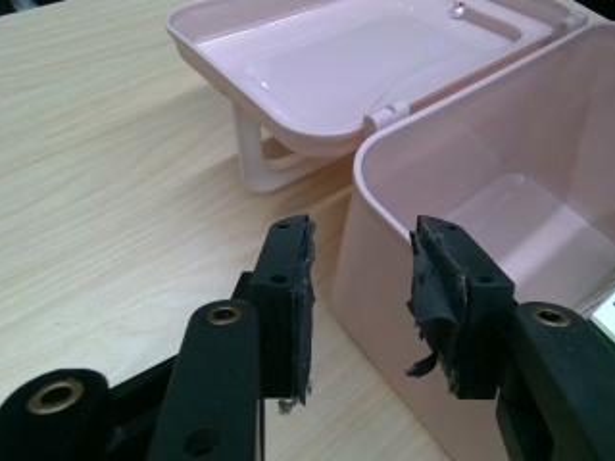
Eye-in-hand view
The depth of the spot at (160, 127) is 33.9 cm.
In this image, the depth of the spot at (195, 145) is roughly 33.1 cm.
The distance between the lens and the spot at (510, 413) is 6.9 cm.
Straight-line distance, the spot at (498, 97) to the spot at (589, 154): 12.3 cm.
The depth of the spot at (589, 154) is 28.5 cm.
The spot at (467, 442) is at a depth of 19.1 cm.
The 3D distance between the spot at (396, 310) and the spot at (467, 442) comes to 7.5 cm.
